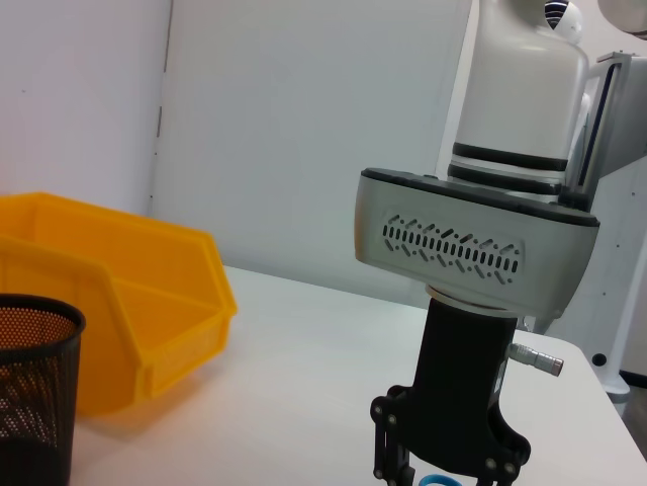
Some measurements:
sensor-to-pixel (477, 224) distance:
0.250 meters
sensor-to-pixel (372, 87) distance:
0.821 meters
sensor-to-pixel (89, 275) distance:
0.409 meters
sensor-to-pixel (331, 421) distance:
0.496 meters
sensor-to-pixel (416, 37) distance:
0.797 meters
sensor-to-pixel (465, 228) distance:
0.252 meters
